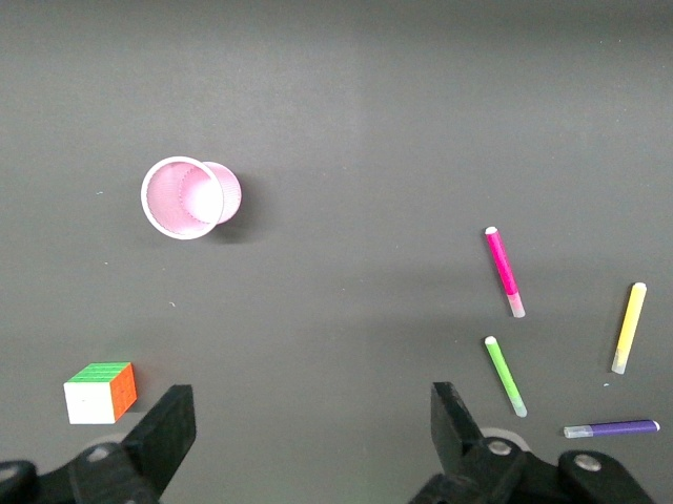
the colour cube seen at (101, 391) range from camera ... 533 mm
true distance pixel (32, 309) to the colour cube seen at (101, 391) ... 164 mm
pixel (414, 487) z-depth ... 627 mm
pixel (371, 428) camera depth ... 606 mm
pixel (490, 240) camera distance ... 541 mm
